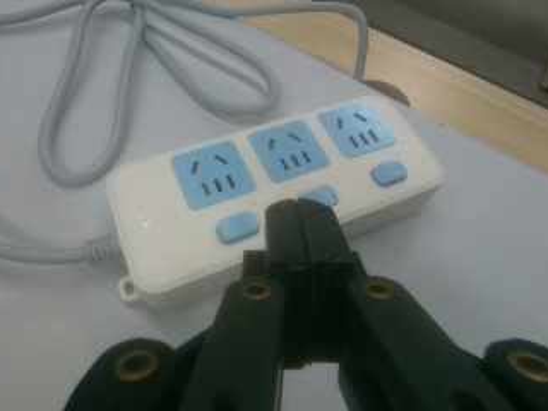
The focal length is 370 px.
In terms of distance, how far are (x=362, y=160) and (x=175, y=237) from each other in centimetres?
10.3

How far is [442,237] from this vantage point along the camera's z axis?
0.213m

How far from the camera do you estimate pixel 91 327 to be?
0.555 ft

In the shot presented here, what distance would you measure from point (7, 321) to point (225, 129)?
0.154 meters

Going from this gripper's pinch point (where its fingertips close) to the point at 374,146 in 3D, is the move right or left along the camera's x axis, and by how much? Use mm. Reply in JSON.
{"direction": "right", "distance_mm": 48}

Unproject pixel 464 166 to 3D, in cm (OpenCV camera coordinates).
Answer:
(12.2, -2.5, 24.1)

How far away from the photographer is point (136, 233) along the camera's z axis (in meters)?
0.163

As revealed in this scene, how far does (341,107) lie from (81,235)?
160 mm

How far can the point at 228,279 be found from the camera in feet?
0.568

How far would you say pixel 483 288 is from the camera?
199mm

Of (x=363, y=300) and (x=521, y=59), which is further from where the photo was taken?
(x=521, y=59)

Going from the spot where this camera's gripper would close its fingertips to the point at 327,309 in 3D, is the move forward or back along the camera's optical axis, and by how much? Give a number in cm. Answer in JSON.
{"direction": "back", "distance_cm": 3.4}

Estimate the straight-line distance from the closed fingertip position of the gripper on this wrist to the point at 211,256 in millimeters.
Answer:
61

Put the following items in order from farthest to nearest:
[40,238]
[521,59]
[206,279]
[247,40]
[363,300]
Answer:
[521,59] → [247,40] → [40,238] → [206,279] → [363,300]

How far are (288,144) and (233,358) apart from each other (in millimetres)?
153

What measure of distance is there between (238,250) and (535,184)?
0.199 meters

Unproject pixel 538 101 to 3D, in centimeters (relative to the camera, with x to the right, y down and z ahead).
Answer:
(90.1, -35.3, 128.5)

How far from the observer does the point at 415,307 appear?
0.067 metres

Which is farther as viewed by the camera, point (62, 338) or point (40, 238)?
point (40, 238)

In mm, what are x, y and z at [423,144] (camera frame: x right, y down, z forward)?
(83, -34, 207)

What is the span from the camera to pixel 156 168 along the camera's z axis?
0.182m

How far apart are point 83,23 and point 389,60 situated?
244 mm

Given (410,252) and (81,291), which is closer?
(81,291)

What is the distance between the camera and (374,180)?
0.191 m

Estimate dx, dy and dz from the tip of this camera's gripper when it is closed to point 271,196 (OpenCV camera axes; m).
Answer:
(-0.007, -0.011, 0.067)

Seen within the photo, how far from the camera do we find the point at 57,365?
160 millimetres

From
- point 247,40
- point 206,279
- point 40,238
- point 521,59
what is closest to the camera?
point 206,279
